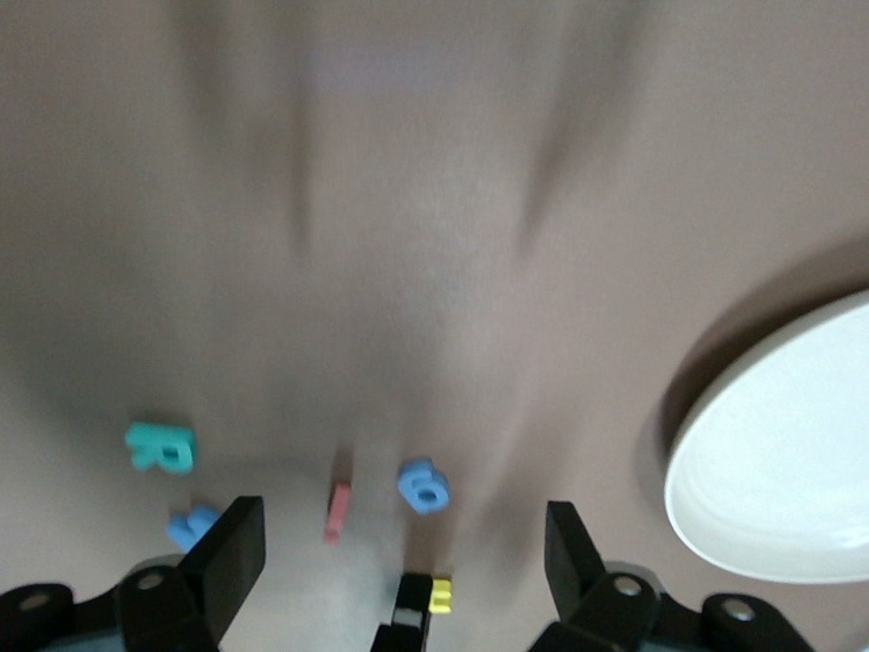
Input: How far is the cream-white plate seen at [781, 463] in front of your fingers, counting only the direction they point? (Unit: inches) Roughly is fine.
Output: about 4 inches
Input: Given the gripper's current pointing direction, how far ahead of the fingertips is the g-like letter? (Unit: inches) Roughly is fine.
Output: about 5 inches
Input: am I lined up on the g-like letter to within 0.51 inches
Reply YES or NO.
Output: NO
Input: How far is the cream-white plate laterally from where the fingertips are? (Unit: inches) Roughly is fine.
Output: 7 inches to the right
